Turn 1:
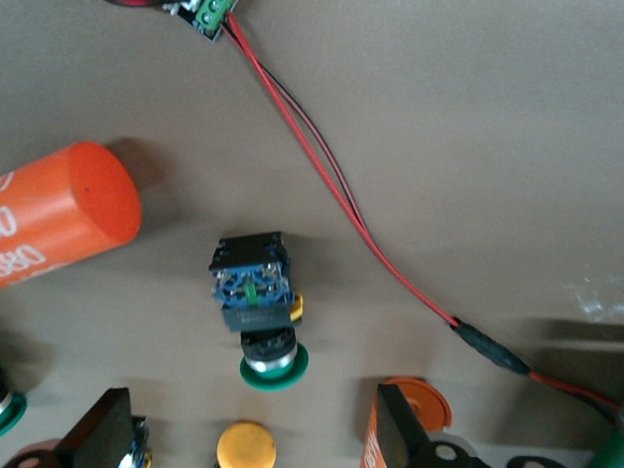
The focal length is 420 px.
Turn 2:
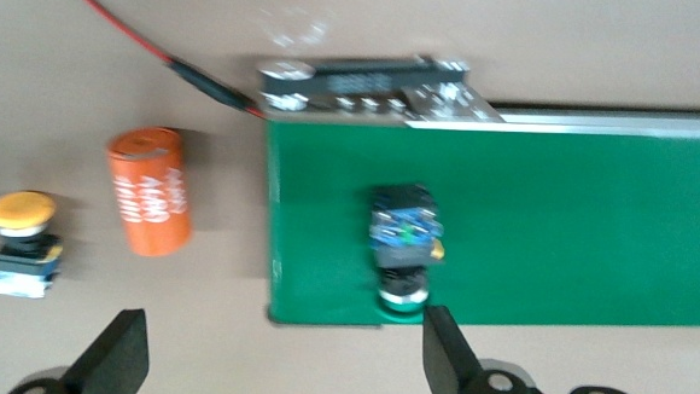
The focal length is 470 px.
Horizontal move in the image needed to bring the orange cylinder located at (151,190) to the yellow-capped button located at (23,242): left.
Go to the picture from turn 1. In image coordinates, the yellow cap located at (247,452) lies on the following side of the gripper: left.
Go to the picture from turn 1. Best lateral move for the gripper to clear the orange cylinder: right.
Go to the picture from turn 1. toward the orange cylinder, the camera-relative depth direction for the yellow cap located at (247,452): closer
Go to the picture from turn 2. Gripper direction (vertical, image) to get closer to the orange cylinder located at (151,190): up.
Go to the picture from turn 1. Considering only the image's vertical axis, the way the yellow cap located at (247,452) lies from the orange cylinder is down.
